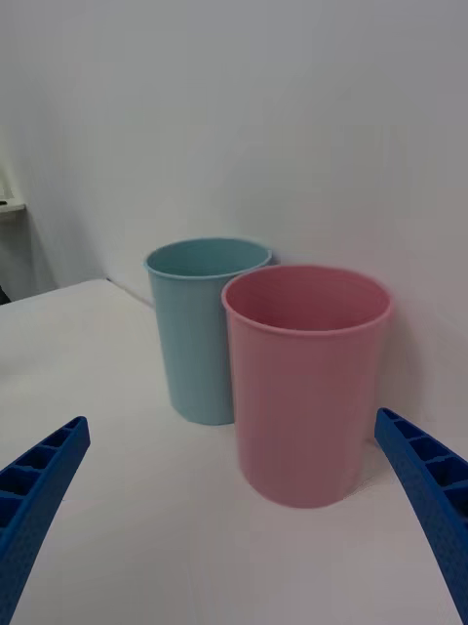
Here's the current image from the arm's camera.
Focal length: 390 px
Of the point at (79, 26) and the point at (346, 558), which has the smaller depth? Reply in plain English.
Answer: That would be the point at (346, 558).
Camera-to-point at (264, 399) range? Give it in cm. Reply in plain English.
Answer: It's 36.2 cm away.
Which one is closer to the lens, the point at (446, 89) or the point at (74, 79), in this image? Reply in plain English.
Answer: Should be the point at (446, 89).
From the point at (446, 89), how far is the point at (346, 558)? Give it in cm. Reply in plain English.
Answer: Roughly 42.1 cm in a straight line.
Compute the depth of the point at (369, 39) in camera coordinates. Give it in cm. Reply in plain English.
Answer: I'd say 33.8 cm.
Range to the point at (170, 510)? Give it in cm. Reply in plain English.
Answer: About 41.7 cm.
